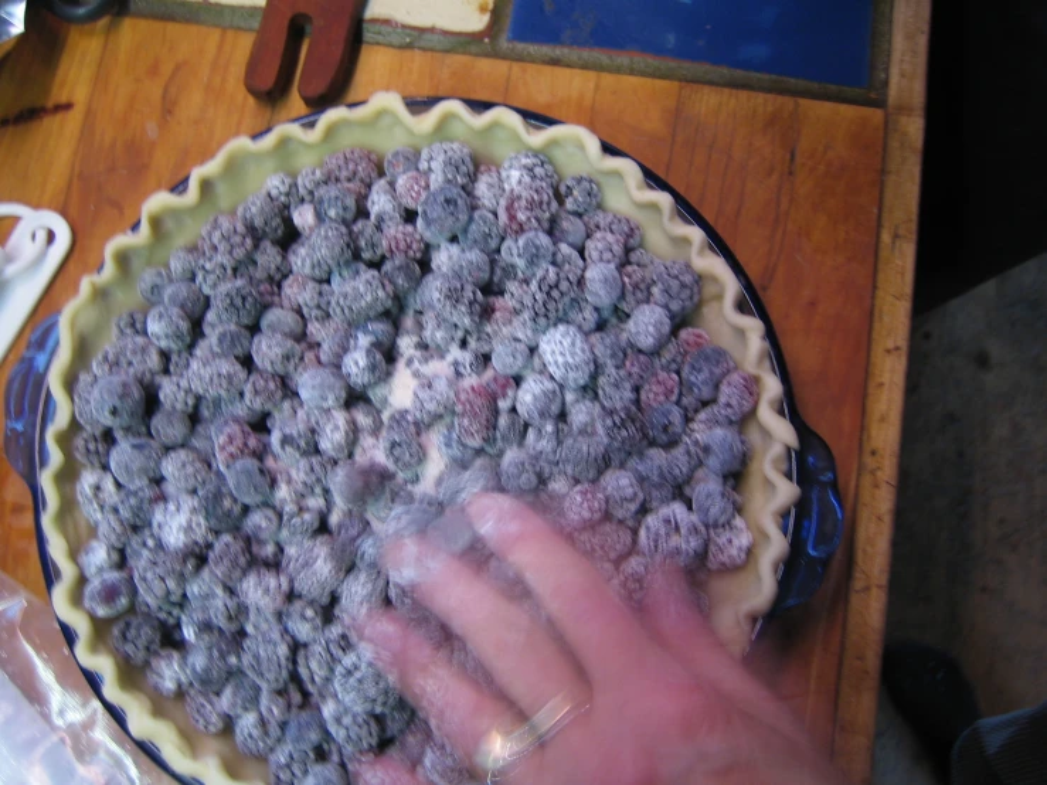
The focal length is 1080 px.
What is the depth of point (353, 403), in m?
0.365
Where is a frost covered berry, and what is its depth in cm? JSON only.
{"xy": [567, 356], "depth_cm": 34.5}
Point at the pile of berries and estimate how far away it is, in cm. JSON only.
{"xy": [386, 431], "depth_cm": 35.6}
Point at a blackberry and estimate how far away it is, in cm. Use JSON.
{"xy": [672, 534], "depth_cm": 32.9}
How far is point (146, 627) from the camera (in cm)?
34.4
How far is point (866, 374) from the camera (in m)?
0.374
